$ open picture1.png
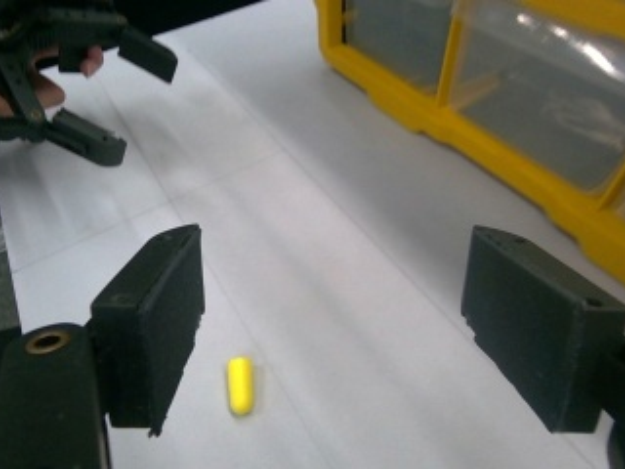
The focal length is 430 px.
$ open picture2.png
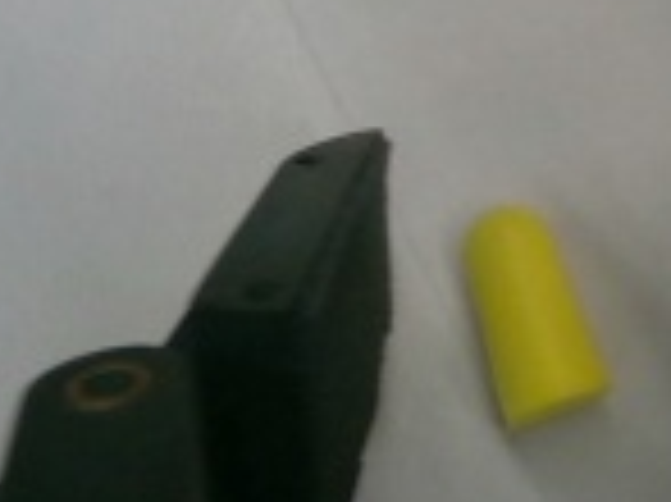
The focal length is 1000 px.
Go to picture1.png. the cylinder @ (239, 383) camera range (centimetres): 19.6
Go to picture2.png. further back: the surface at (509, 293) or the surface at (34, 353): surface at (34, 353)
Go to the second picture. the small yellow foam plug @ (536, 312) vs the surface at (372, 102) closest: small yellow foam plug @ (536, 312)
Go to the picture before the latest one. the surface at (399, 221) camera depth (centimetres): 27.0
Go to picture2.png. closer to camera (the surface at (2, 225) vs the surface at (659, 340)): surface at (659, 340)
